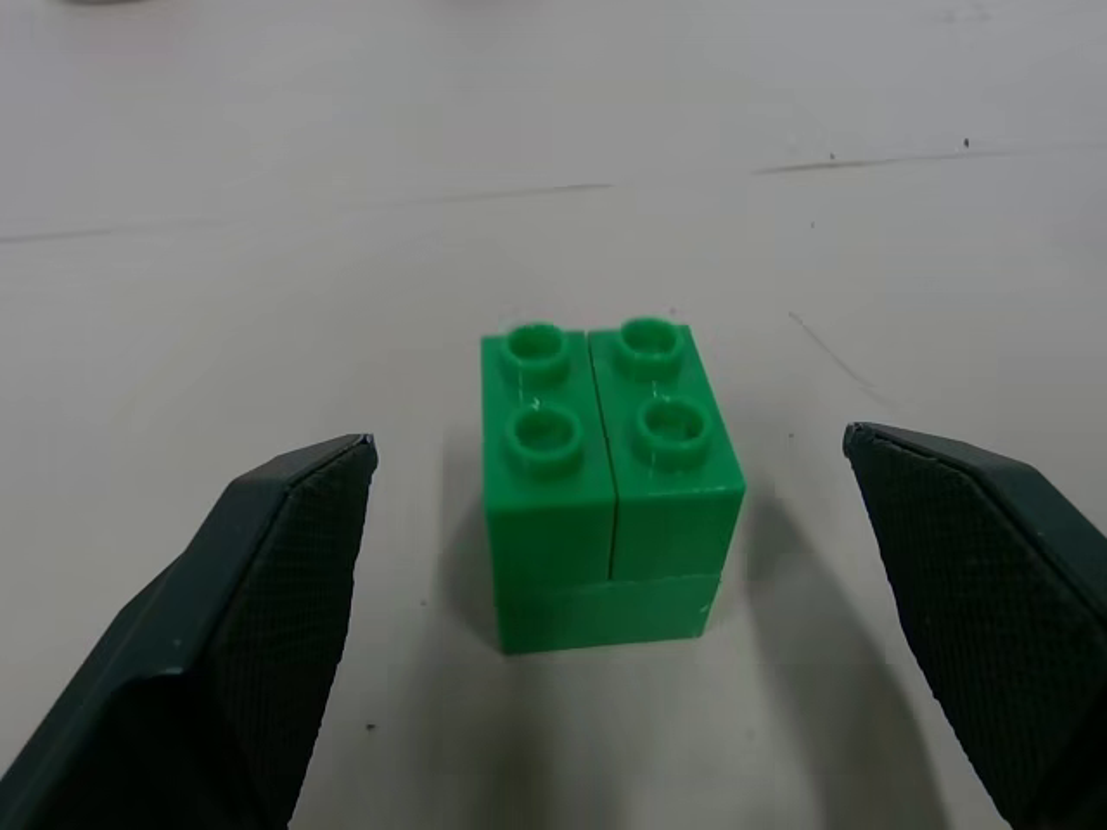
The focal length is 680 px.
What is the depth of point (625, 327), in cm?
10.1
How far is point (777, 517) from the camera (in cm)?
12.2
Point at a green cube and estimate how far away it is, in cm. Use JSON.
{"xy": [675, 466], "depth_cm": 8.6}
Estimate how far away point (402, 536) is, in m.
0.120
